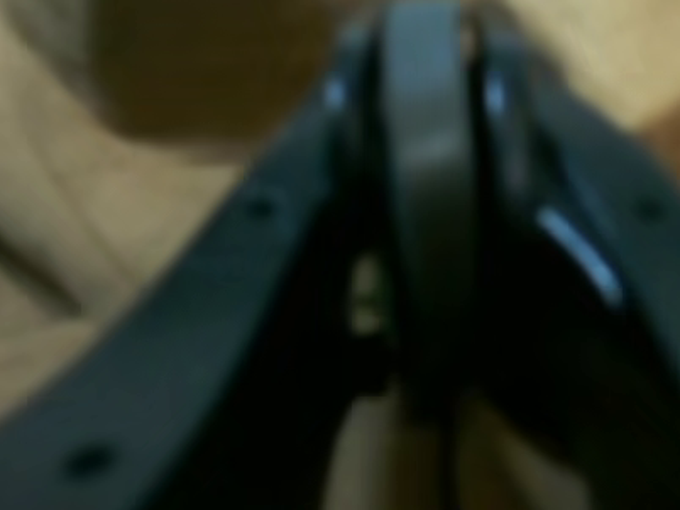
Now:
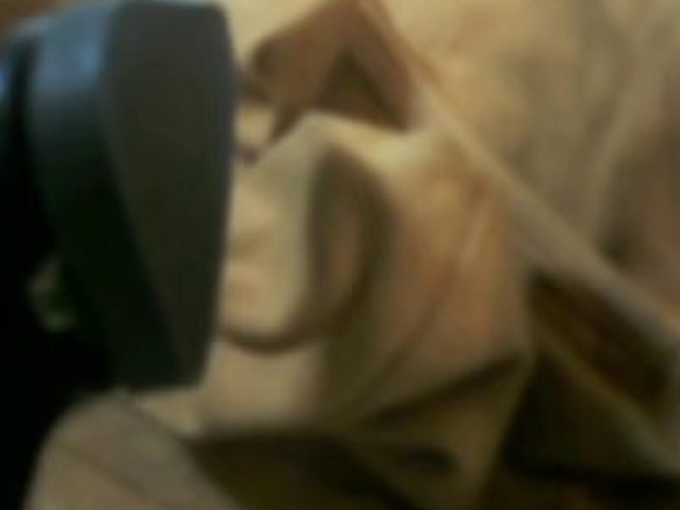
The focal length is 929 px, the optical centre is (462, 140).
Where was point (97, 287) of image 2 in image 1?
on the gripper
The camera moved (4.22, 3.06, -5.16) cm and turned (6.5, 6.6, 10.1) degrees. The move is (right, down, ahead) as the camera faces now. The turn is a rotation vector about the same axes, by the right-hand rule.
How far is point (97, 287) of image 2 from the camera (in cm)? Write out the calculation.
Match in image 1: it moves with the camera, so can't triangulate
Estimated depth ≈ 8.1 cm
